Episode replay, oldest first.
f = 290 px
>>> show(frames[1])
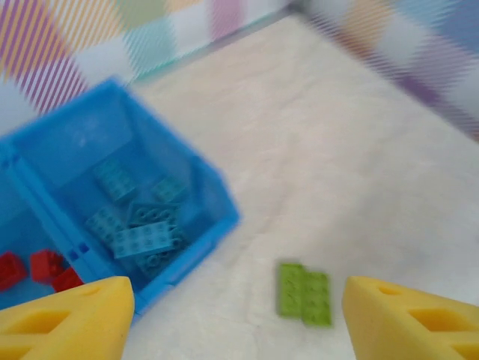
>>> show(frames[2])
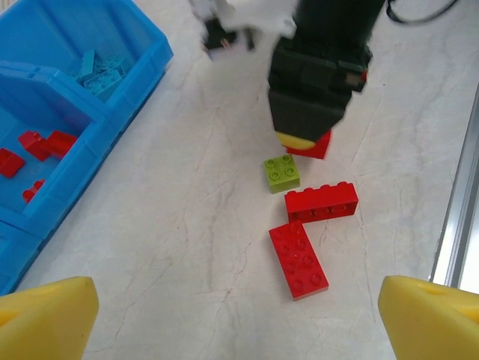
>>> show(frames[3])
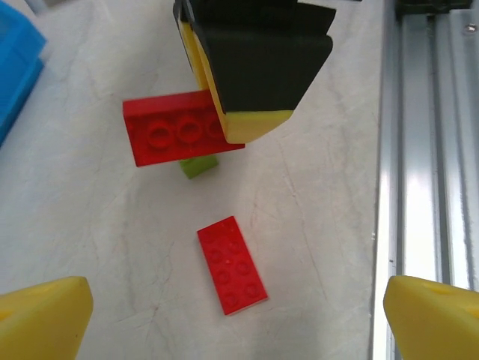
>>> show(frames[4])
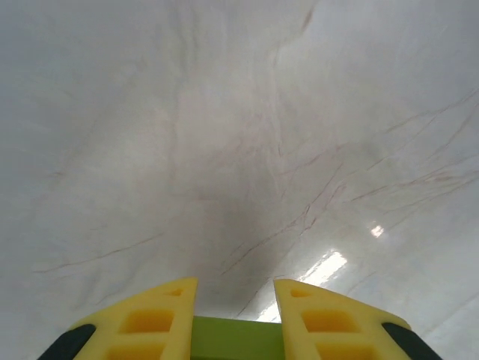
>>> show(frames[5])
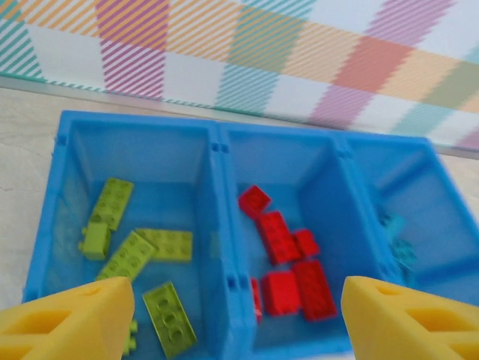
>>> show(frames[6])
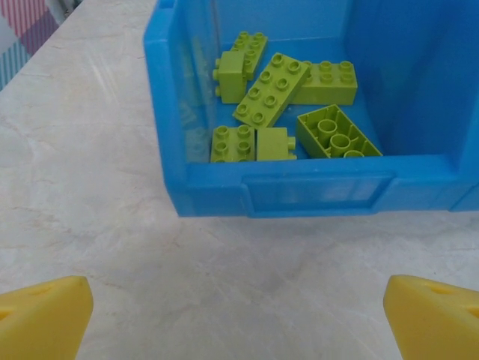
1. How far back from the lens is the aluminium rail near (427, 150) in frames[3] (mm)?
240 mm
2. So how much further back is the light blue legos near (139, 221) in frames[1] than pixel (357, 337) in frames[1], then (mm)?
296 mm
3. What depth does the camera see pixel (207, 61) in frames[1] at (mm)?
569 mm
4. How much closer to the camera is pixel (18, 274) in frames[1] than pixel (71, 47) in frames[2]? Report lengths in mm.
169 mm
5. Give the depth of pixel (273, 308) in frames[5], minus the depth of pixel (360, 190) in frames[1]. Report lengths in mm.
-125 mm
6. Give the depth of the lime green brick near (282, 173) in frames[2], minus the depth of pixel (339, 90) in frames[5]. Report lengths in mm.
-184 mm
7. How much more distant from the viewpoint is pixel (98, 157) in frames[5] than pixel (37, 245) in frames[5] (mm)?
115 mm
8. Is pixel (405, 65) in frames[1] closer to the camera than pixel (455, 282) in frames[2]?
Nope
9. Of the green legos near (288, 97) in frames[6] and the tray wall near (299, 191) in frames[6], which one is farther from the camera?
The green legos
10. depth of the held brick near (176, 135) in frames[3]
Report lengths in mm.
156 mm
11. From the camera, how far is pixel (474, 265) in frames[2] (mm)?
243 mm
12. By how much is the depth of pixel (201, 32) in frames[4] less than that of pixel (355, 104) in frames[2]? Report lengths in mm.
227 mm
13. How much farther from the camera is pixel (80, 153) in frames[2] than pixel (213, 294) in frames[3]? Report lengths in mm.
114 mm
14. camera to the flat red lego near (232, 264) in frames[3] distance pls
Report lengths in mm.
208 mm
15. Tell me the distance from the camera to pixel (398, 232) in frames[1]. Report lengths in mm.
411 mm
